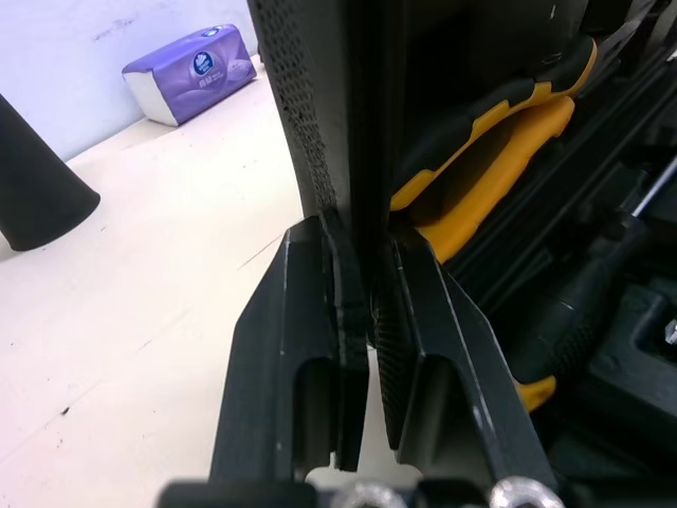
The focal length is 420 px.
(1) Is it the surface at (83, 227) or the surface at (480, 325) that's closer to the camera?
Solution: surface at (480, 325)
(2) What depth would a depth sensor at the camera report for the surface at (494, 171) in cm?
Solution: 10.5
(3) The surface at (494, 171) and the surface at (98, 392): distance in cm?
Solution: 25.0
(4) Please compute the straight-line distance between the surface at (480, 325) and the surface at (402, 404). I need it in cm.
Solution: 1.7
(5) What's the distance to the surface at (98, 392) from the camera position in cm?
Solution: 24.2
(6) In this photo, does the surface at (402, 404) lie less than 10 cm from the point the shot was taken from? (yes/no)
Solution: Yes
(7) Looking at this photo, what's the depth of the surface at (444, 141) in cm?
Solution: 9.0
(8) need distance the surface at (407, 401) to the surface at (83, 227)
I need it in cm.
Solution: 45.6
